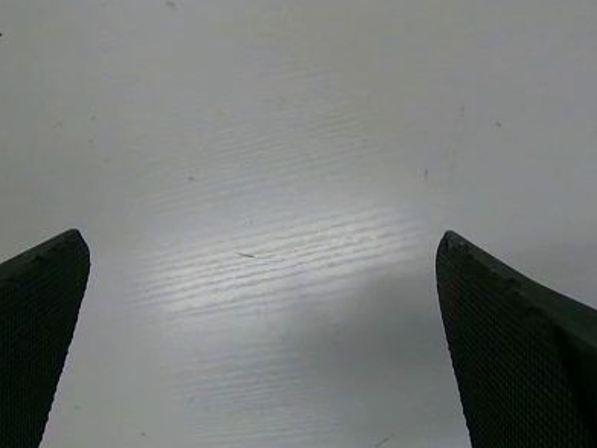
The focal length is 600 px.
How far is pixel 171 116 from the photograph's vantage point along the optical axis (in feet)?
1.207

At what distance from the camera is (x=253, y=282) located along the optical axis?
1.158 ft

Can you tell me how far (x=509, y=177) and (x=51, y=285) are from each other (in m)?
0.279

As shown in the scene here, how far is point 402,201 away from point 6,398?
268 mm

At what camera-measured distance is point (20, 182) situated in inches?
14.79

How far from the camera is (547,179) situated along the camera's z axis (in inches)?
13.39

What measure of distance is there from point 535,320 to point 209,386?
0.284 meters

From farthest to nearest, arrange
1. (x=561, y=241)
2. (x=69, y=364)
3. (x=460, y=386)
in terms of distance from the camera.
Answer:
(x=69, y=364)
(x=561, y=241)
(x=460, y=386)

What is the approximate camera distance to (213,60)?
0.368 meters

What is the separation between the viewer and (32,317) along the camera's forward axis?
11.7 centimetres

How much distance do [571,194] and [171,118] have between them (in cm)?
24.0

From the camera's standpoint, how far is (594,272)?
13.12 inches

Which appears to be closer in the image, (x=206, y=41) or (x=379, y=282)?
(x=379, y=282)

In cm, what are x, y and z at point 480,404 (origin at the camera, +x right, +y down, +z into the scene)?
(3.4, 3.4, 11.7)

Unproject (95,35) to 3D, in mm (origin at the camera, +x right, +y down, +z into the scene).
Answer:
(-133, -123, 379)

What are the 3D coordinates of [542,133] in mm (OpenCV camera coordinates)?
(140, -52, 342)

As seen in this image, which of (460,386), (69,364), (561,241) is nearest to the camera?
(460,386)

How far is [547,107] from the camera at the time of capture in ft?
1.127

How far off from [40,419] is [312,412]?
23.7cm

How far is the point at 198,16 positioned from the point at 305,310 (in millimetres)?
195

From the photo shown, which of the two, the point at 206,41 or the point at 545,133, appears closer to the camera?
the point at 545,133

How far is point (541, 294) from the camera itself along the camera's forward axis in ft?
0.340

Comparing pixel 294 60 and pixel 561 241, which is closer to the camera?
pixel 561 241
